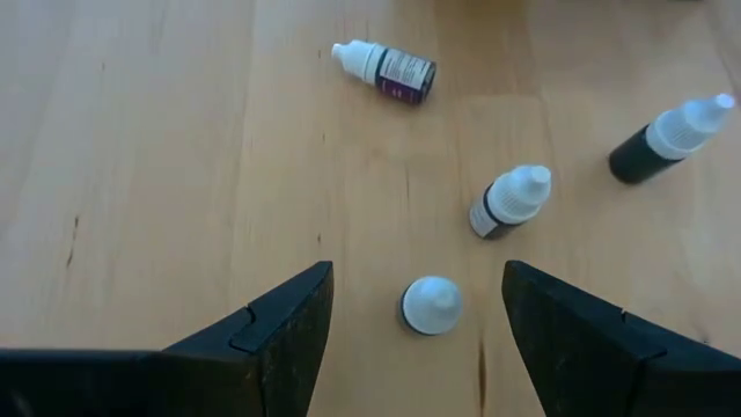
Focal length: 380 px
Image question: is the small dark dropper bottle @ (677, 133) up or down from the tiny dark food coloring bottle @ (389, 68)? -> Down
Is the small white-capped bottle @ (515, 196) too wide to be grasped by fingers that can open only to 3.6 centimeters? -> No
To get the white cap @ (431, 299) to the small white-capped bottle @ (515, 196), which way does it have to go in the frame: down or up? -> Up
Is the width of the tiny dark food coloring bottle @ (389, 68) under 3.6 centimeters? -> Yes
